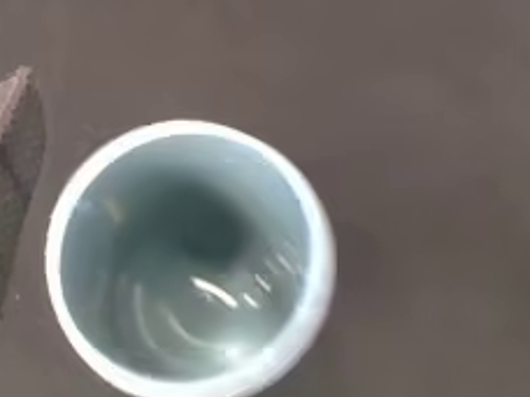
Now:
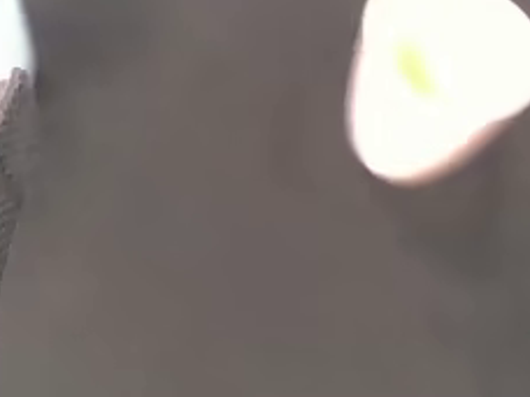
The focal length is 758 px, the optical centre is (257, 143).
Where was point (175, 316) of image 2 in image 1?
out of view
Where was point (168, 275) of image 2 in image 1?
out of view
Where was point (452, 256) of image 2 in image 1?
out of view
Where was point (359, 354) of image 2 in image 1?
out of view
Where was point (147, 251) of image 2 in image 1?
out of view
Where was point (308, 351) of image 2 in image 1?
out of view
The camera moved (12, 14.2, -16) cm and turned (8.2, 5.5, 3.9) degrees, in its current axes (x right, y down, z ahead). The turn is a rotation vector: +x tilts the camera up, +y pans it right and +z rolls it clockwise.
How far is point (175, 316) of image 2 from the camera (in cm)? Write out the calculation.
In image 1: out of view, so can't triangulate
Estimated depth ≈ 38.2 cm
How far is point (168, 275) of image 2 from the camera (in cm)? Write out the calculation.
In image 1: out of view, so can't triangulate
Estimated depth ≈ 39.2 cm
